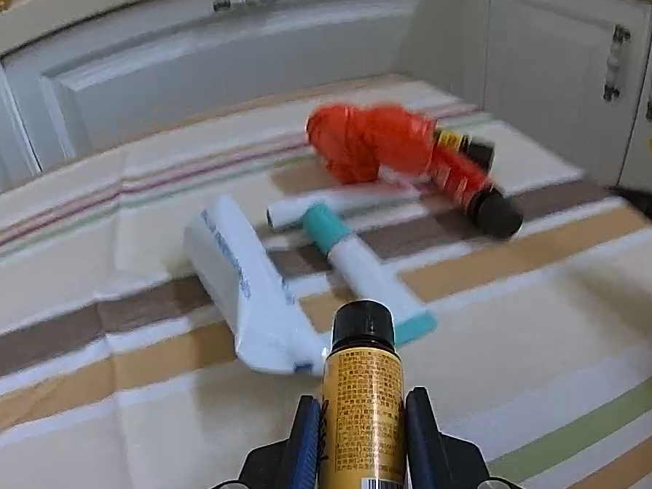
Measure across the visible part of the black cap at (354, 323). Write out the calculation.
Real size: about 1.8 cm
Edges: (333, 323), (392, 324)
Size in the image = sqrt((392 - 333)^2 + (324 - 323)^2) = 59 px
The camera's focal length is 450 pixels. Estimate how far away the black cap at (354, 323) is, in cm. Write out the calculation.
Distance = focal length * real size / size in the image = 450 * 1.8 / 59 = 13.7 cm
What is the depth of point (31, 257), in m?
0.24
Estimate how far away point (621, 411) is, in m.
0.15
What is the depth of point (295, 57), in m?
0.66
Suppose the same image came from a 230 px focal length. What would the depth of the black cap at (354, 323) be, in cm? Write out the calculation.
Distance = focal length * real size / size in the image = 230 * 1.8 / 59 = 7.0 cm
